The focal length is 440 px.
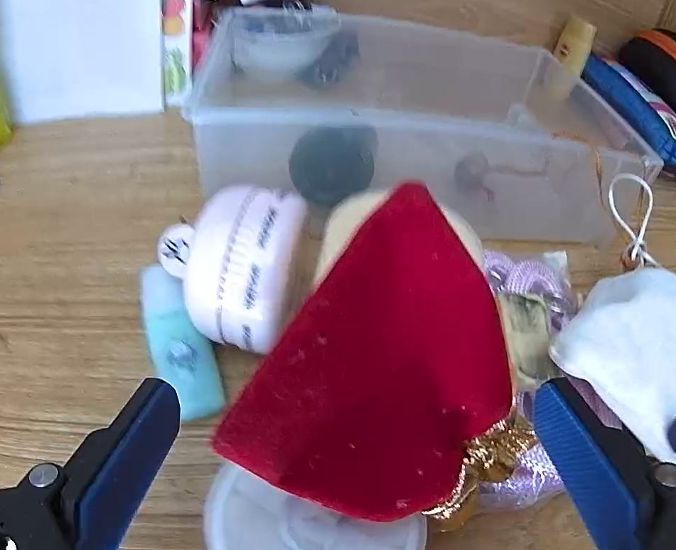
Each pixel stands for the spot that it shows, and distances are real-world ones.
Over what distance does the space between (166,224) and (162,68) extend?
137mm

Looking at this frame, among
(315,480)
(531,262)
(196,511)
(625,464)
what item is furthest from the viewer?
(531,262)

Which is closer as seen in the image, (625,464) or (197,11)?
(625,464)

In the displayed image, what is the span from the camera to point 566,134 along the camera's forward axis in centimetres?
28.7

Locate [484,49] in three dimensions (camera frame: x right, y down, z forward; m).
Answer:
(0.114, -0.177, 0.297)

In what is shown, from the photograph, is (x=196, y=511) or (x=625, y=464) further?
(x=196, y=511)

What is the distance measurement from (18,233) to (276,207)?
0.171 meters

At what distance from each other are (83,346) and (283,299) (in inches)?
3.90

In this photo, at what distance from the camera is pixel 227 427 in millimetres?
84

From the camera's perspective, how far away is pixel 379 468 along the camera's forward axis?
0.339 feet

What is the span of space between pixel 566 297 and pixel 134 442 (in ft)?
0.647

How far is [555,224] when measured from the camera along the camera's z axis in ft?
0.787

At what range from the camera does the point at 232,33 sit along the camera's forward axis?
27.4 cm

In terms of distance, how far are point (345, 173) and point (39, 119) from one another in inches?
10.47

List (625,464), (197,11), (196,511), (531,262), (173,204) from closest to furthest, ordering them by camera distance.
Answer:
(625,464)
(196,511)
(531,262)
(173,204)
(197,11)

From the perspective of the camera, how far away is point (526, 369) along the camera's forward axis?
6.02 inches

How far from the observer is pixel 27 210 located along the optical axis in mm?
213

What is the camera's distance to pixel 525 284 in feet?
0.625

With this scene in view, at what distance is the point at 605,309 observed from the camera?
149mm

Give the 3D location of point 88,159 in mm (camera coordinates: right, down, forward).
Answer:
(-166, -74, 249)

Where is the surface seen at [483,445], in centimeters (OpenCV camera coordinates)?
(4.1, 4.9, 11.4)

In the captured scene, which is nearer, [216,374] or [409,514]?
[409,514]

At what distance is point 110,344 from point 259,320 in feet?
0.259
